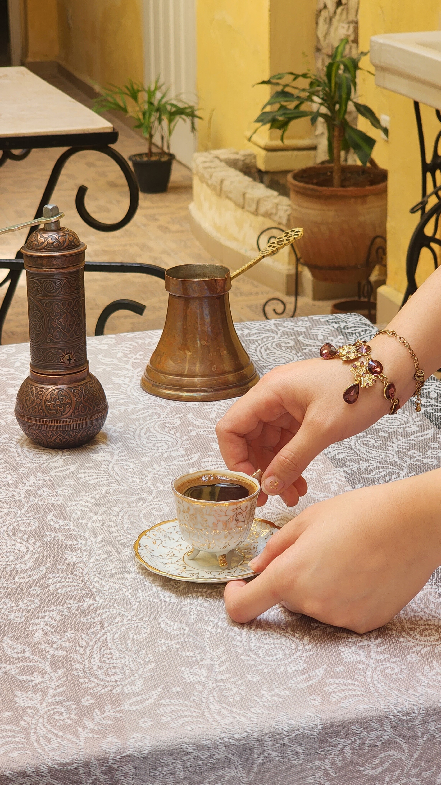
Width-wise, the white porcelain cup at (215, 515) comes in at 0.064m.
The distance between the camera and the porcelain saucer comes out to 1.043m.
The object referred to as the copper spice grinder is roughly 0.216m long.
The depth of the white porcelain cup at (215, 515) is 1.017m.
